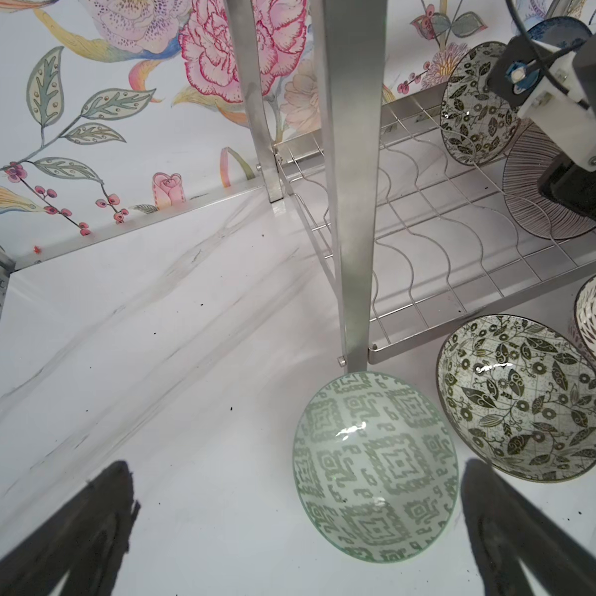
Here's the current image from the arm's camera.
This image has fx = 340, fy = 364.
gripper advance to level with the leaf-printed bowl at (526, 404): 6.0 inches.
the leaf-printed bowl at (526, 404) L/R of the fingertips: Right.
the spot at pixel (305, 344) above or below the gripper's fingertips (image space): Above.
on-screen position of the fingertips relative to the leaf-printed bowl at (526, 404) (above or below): Below.
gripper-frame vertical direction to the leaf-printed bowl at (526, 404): Down.
